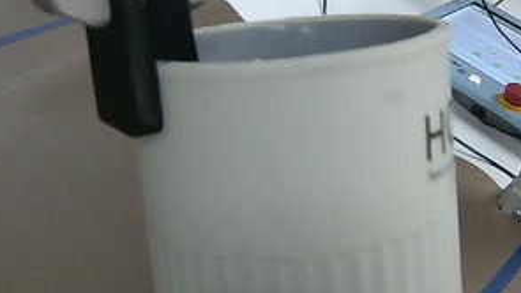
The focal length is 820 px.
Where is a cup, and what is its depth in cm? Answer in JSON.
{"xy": [295, 168], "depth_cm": 18.7}
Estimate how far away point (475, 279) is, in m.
0.552
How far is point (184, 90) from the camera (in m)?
0.192
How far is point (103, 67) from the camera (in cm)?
19.8
